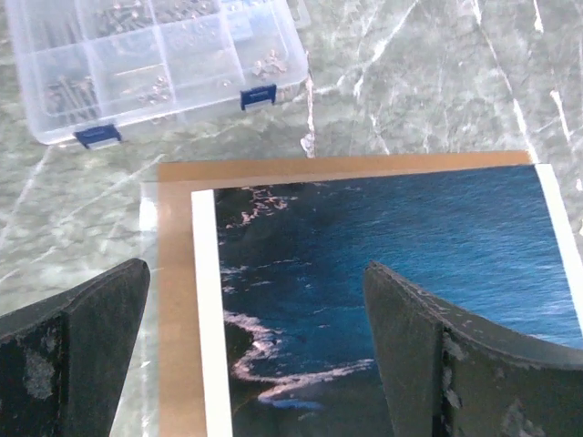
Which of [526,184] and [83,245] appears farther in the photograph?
[526,184]

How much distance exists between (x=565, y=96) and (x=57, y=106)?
41.8 centimetres

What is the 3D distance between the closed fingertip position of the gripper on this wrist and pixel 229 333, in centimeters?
14.5

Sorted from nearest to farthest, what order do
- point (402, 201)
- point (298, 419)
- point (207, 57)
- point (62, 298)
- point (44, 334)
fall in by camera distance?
1. point (44, 334)
2. point (62, 298)
3. point (298, 419)
4. point (207, 57)
5. point (402, 201)

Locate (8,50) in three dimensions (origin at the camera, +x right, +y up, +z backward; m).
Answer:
(-0.236, 0.140, -0.313)

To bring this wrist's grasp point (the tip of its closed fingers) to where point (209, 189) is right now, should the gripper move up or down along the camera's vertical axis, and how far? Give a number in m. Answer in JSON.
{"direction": "up", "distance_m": 0.041}

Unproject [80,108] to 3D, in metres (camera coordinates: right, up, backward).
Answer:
(-0.146, 0.076, -0.263)

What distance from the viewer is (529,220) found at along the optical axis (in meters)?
0.323

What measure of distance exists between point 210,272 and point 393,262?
137 mm

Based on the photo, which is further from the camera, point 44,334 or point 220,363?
point 220,363

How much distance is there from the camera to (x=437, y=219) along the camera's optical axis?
0.314 meters

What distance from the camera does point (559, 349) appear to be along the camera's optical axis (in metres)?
0.073

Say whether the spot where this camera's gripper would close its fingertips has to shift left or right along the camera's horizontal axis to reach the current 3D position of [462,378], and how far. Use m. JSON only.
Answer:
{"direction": "right", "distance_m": 0.046}

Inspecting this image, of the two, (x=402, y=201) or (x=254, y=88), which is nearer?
(x=254, y=88)

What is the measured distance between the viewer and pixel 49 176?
29.1 cm

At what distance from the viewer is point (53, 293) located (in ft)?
0.890

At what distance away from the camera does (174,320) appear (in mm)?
275

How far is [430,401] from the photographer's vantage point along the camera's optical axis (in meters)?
0.088

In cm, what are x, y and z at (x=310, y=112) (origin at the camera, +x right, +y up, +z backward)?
(1.5, 8.8, -32.9)

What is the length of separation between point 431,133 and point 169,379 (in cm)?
28.1

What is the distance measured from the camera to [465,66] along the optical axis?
14.05 inches

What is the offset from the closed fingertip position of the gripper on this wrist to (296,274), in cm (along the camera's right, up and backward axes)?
(1.8, -2.3, -14.2)

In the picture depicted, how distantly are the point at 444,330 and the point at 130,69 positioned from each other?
0.278m

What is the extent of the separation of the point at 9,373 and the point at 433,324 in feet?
0.279

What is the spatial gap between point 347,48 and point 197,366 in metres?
0.288

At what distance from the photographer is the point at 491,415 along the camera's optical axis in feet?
0.216

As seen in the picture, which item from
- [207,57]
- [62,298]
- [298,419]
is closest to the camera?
[62,298]
